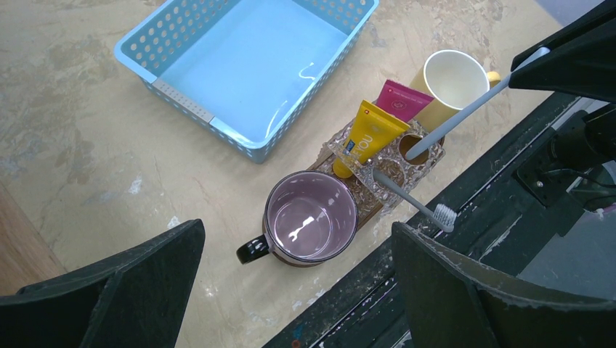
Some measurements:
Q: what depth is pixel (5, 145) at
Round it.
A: 0.38 metres.
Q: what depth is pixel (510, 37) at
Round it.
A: 0.57 metres.
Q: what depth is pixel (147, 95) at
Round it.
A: 0.43 metres.
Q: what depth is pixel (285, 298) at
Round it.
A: 0.38 metres.
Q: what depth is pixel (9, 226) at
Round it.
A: 0.35 metres.
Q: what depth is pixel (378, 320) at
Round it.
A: 0.38 metres.
